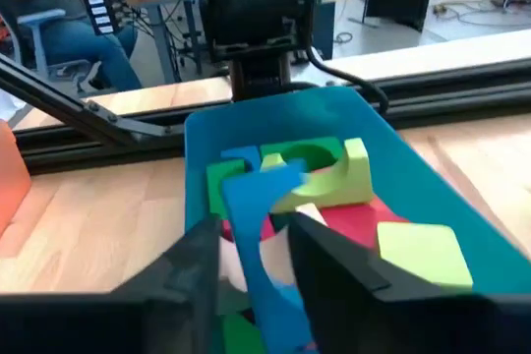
How far does the TCP still need to travel forward to reach the level of the light green block at (x=409, y=240), in cm? Return JSON.
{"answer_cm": 1.1}
What forward distance along the gripper's pointing direction separates the fingertips from the blue block at (x=247, y=152), in cm? Return JSON.
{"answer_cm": 13.9}
Before grasping the light green block at (x=409, y=240), what lateral and vertical alignment move is needed, in cm? Return JSON. Count left and up as positive.
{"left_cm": -6.4, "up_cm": -1.2}
